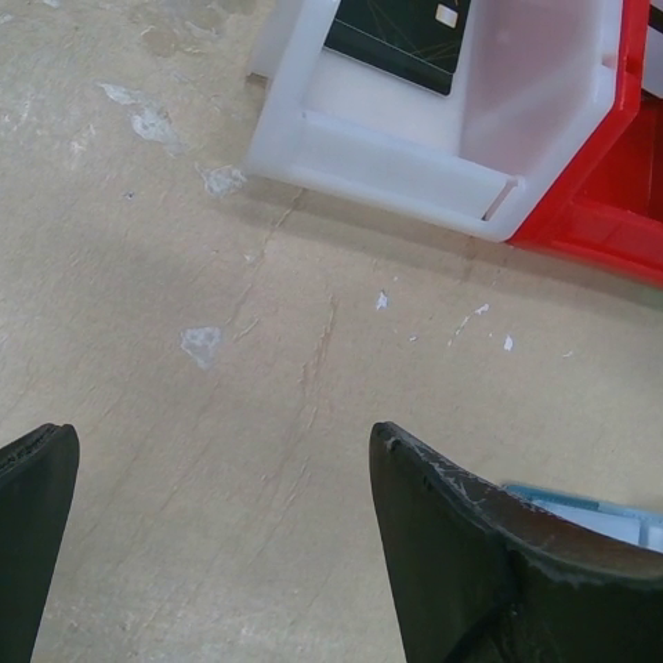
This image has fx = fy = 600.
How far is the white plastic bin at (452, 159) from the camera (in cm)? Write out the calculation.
Actual size ~ 12.2 cm
Edges: (260, 120), (600, 120)
Size in pixels = 600 - 260 = 340 px
Depth = focal length * actual size / size in pixels = 600 * 12.2 / 340 = 21.5 cm
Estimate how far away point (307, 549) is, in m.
0.249
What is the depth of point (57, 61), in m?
0.231
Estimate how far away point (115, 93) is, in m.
0.237
